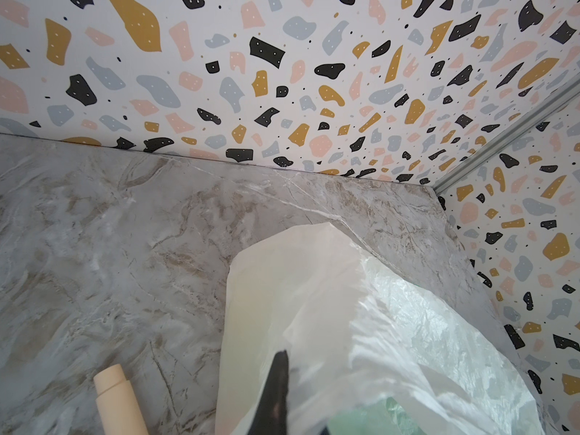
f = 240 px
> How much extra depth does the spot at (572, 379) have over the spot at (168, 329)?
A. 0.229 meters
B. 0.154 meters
A
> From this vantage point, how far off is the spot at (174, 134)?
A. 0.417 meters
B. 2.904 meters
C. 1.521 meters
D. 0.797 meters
A
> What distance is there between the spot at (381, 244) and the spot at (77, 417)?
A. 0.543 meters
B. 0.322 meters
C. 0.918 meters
A
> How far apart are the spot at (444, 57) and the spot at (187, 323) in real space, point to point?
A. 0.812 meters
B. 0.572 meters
B
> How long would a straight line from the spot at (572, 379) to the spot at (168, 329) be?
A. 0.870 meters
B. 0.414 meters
A
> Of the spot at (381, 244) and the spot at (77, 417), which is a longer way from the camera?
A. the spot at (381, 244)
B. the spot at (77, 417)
A
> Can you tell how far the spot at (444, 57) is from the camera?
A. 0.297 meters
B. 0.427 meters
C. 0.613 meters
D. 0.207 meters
B
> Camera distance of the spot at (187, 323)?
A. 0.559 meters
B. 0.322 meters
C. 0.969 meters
B
